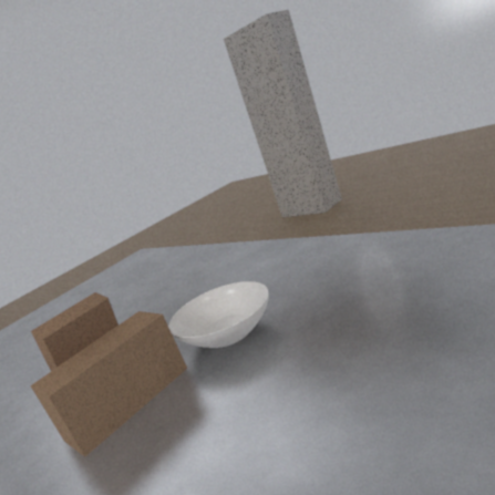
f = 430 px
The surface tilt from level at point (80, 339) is 77 degrees.
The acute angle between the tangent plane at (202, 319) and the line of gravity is 48 degrees.
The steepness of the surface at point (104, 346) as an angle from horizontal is 0 degrees.
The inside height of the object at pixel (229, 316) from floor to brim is 2.7 cm.
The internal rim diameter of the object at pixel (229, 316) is 10.5 cm.
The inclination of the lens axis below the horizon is 17 degrees.
